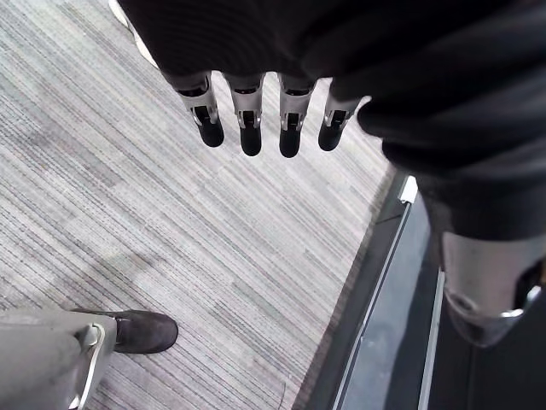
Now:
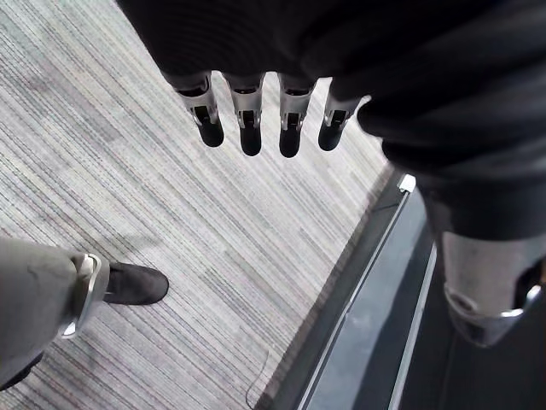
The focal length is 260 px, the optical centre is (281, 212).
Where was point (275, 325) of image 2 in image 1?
[290, 353]
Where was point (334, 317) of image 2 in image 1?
[349, 341]
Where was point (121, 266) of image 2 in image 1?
[130, 314]
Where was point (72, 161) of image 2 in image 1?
[77, 211]
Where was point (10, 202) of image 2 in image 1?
[19, 258]
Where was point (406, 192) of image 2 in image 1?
[408, 203]
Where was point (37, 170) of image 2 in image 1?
[43, 224]
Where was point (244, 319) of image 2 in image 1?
[258, 351]
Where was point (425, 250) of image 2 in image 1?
[433, 263]
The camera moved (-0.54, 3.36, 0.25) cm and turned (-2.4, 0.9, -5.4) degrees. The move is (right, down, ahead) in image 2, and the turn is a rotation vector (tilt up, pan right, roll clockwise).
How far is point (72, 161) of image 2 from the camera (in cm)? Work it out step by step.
Match in image 1: (77, 211)
Lens distortion: small
Corrected for the turn = (77, 211) rotated by (2.4, -0.9, 5.4) degrees = (71, 180)
Shift in y = 180 - 161 = 19 px
Pixels from centre = 180 - 212 = -32 px
Depth = (focal length * move down - pixels from centre * move ahead) / shift = (260 * 3.36 - (-32) * 0.25) / 19 = (873.6 - (-8)) / 19 = 881.6 / 19 = 46.4 cm
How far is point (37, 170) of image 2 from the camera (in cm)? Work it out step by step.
Match in image 1: (43, 224)
Lens distortion: small
Corrected for the turn = (43, 224) rotated by (2.4, -0.9, 5.4) degrees = (36, 190)
Shift in y = 190 - 170 = 20 px
Pixels from centre = 190 - 212 = -22 px
Depth = (focal length * move down - pixels from centre * move ahead) / shift = (260 * 3.36 - (-22) * 0.25) / 20 = (873.6 - (-5.5)) / 20 = 879.1 / 20 = 44.0 cm
